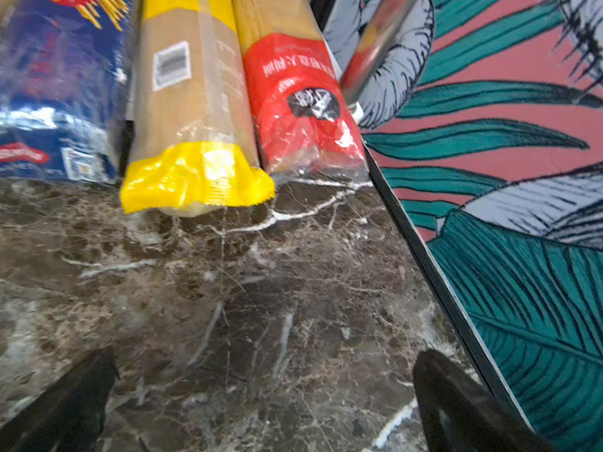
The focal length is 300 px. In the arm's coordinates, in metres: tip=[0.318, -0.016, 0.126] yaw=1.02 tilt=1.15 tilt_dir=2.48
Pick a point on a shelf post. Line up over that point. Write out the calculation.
Shelf post: at (393, 11)
Going straight down, the gripper lands at: (214, 404)
Error right in the image ≈ 0.088 m
Error up in the image ≈ 0.207 m
Image right, in the arm's axes = (cos(yaw), sin(yaw)) = (cos(1.02), sin(1.02)) = (0.523, 0.852)
Image up, in the arm's axes = (-sin(yaw), cos(yaw)) = (-0.852, 0.523)
Move = error right × image right + error up × image up = 0.088 × (0.523, 0.852) + 0.207 × (-0.852, 0.523) = (-0.130, 0.183) m
Goal = tip + move = (0.318, -0.016) + (-0.130, 0.183) = (0.188, 0.167) m
Length of the move = √((-0.130)² + 0.183²) = 0.224 m
Lined up before the move (within 0.02 m)? 0.224 ≥ 0.02, so no
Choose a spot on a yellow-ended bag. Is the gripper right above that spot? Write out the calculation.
Yellow-ended bag: at (191, 104)
Going straight down, the gripper lands at: (214, 404)
Error right in the image ≈ -0.038 m
Error up in the image ≈ 0.123 m
Image right, in the arm's axes = (cos(yaw), sin(yaw)) = (cos(1.02), sin(1.02)) = (0.523, 0.852)
Image up, in the arm's axes = (-sin(yaw), cos(yaw)) = (-0.852, 0.523)
Move = error right × image right + error up × image up = -0.038 × (0.523, 0.852) + 0.123 × (-0.852, 0.523) = (-0.125, 0.032) m
Goal = tip + move = (0.318, -0.016) + (-0.125, 0.032) = (0.193, 0.016) m
Length of the move = √((-0.125)² + 0.032²) = 0.129 m
Lined up (within 0.02 m)? 0.129 ≥ 0.02, so no
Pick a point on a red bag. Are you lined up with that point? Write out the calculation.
Red bag: at (292, 80)
Going straight down, the gripper lands at: (214, 404)
Error right in the image ≈ 0.025 m
Error up in the image ≈ 0.171 m
Image right, in the arm's axes = (cos(yaw), sin(yaw)) = (cos(1.02), sin(1.02)) = (0.523, 0.852)
Image up, in the arm's axes = (-sin(yaw), cos(yaw)) = (-0.852, 0.523)
Move = error right × image right + error up × image up = 0.025 × (0.523, 0.852) + 0.171 × (-0.852, 0.523) = (-0.133, 0.111) m
Goal = tip + move = (0.318, -0.016) + (-0.133, 0.111) = (0.185, 0.095) m
Length of the move = √((-0.133)² + 0.111²) = 0.173 m
Lined up (within 0.02 m)? 0.173 ≥ 0.02, so no
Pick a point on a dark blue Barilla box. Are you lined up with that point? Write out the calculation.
Dark blue Barilla box: at (57, 57)
Going straight down, the gripper lands at: (214, 404)
Error right in the image ≈ -0.110 m
Error up in the image ≈ 0.133 m
Image right, in the arm's axes = (cos(yaw), sin(yaw)) = (cos(1.02), sin(1.02)) = (0.523, 0.852)
Image up, in the arm's axes = (-sin(yaw), cos(yaw)) = (-0.852, 0.523)
Move = error right × image right + error up × image up = -0.110 × (0.523, 0.852) + 0.133 × (-0.852, 0.523) = (-0.171, -0.024) m
Goal = tip + move = (0.318, -0.016) + (-0.171, -0.024) = (0.147, -0.040) m
Length of the move = √((-0.171)² + (-0.024)²) = 0.173 m
Lined up (within 0.02 m)? 0.173 ≥ 0.02, so no
